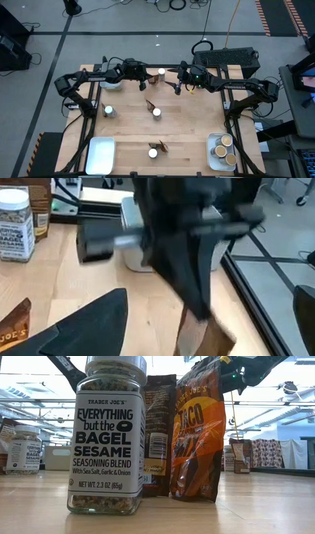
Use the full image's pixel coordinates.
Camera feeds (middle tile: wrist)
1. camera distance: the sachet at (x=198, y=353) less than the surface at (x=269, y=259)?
Yep.
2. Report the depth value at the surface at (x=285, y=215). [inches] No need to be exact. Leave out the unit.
120
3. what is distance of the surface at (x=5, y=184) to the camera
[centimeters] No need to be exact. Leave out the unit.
44
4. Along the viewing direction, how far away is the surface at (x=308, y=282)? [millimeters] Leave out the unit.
2070
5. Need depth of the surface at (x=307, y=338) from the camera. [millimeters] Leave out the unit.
90
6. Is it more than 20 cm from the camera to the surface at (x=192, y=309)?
Yep.
